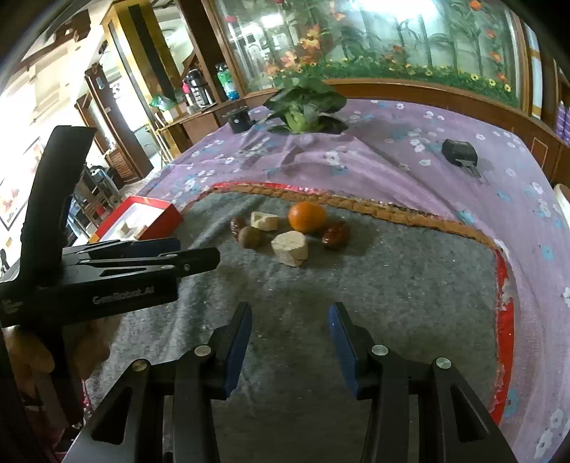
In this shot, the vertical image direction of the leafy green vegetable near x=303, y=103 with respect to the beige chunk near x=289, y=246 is up.
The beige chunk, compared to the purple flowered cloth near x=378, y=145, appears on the left side in the image.
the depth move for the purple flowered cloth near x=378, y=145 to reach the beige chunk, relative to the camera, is closer
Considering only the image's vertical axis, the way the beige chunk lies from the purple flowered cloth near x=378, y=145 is down.
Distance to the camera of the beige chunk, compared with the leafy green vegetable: closer.
